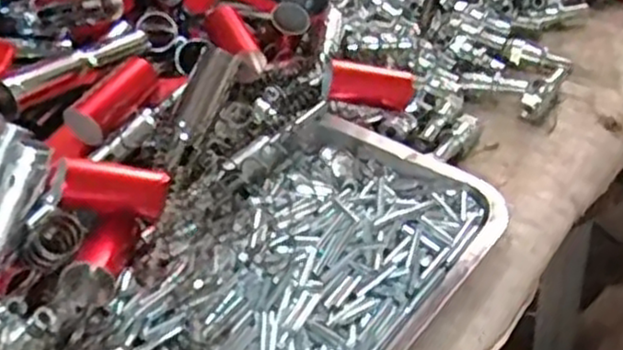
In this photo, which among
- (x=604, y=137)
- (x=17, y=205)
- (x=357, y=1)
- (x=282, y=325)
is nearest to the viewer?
(x=282, y=325)

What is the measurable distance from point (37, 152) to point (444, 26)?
35.2 cm

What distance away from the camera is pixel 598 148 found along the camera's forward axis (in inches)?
20.56

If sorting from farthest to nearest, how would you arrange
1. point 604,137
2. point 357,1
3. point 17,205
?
point 357,1 → point 604,137 → point 17,205

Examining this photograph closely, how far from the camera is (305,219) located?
455mm

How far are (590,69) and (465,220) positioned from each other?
8.96 inches

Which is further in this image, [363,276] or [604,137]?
[604,137]

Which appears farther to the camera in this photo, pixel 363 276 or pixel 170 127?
pixel 170 127

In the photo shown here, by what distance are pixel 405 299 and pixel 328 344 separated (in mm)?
51

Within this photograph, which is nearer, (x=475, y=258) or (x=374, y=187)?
(x=475, y=258)

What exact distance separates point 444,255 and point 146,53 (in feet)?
0.997

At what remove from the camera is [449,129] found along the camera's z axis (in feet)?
1.749

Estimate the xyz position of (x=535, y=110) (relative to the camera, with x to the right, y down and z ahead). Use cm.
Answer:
(16.9, -4.8, 54.5)

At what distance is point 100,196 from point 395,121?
208mm

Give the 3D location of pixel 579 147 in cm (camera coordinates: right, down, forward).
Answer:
(19.4, -2.0, 52.0)

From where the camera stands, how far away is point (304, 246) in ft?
1.441

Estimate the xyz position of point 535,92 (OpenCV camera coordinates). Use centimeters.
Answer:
(17.1, -6.3, 55.1)

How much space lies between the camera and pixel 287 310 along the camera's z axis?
412mm

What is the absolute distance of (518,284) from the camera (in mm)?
447

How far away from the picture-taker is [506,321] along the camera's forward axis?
0.435 meters

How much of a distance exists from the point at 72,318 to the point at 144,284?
4.2 centimetres

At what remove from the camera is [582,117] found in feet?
1.791

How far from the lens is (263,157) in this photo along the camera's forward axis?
480mm
